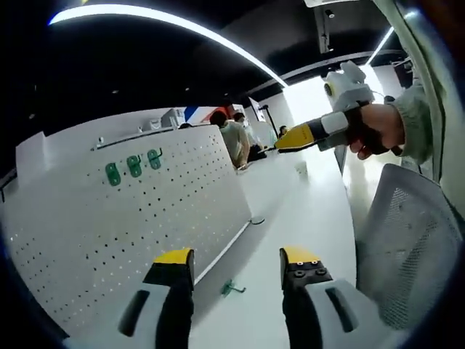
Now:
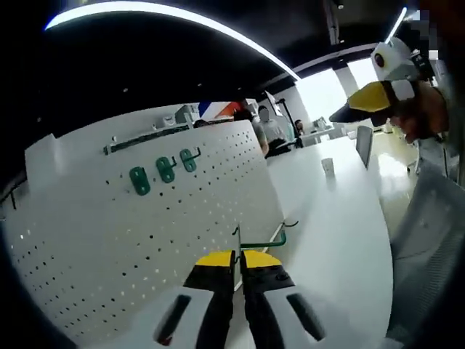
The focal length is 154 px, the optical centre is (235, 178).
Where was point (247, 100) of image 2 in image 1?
[234, 106]
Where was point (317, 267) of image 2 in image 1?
[276, 263]
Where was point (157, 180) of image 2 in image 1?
[127, 174]
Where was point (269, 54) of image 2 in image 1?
[257, 62]
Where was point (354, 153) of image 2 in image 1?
[332, 158]
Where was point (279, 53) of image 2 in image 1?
[267, 60]
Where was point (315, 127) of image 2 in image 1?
hidden
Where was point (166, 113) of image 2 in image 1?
[153, 117]
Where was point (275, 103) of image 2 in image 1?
[258, 109]
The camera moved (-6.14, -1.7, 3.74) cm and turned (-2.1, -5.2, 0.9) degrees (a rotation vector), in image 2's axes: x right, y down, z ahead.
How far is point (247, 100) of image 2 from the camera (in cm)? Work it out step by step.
Match in image 1: (234, 106)
Lens distortion: too large to triangulate
Estimated depth ≈ 447.7 cm
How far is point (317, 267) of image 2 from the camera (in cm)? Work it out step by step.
Match in image 1: (276, 263)
Lens distortion: too large to triangulate
Estimated depth ≈ 27.2 cm
